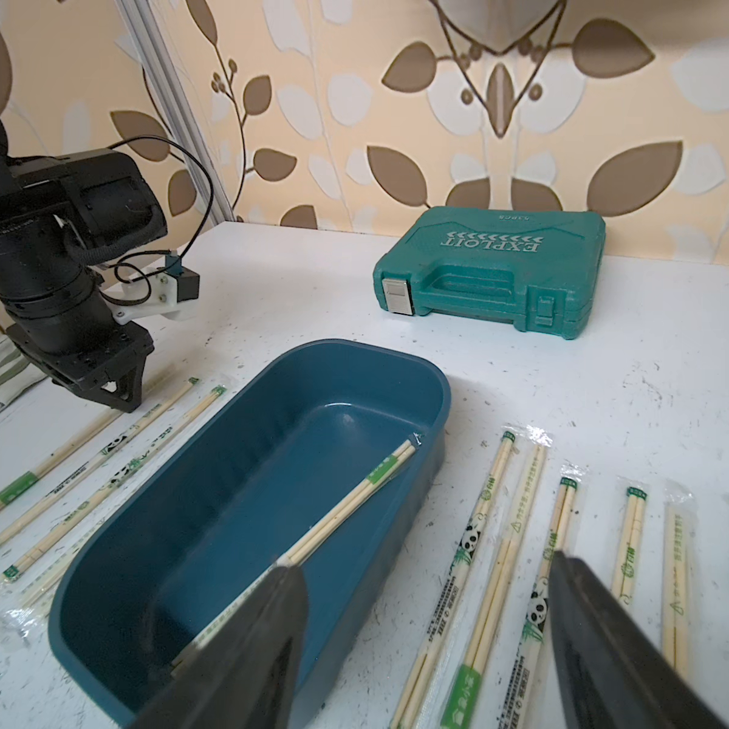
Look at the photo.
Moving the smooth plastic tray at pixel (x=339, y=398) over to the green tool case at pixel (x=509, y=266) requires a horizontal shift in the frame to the right.
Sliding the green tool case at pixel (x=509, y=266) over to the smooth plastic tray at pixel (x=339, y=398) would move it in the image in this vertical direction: down.
